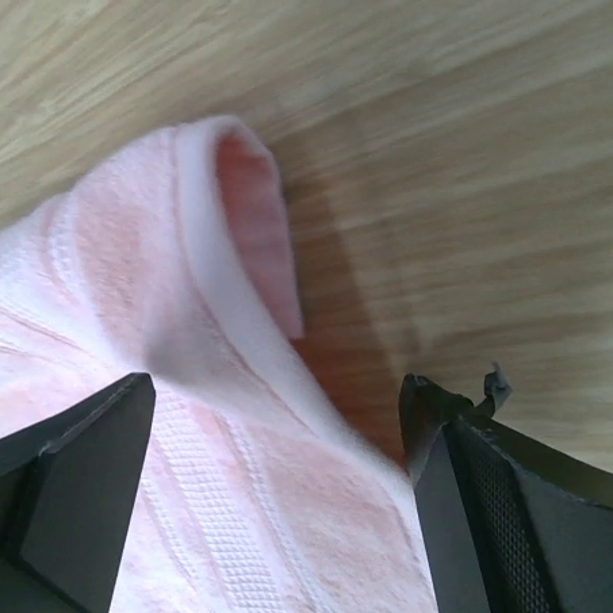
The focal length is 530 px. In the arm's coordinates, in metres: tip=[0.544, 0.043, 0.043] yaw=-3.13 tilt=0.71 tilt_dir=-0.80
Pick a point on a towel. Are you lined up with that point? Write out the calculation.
Towel: pixel (274, 533)
Going straight down, the gripper lands at: (273, 388)
Offset right in the image: about -0.012 m
Offset up in the image: about -0.076 m
Image right, in the arm's axes = (cos(yaw), sin(yaw)) = (cos(-3.13), sin(-3.13)) = (-1.000, -0.012)
Image up, in the arm's axes = (-sin(yaw), cos(yaw)) = (0.012, -1.000)
Move = offset right * image right + offset up * image up = -0.012 * (-1.000, -0.012) + (-0.076) * (0.012, -1.000) = (0.011, 0.076) m
Goal = tip + move = (0.544, 0.043) + (0.011, 0.076) = (0.555, 0.119) m
Length of the move = sqrt(0.011^2 + 0.076^2) = 0.077 m
Lined up (within 0.02 m)? 0.077 >= 0.02, so no
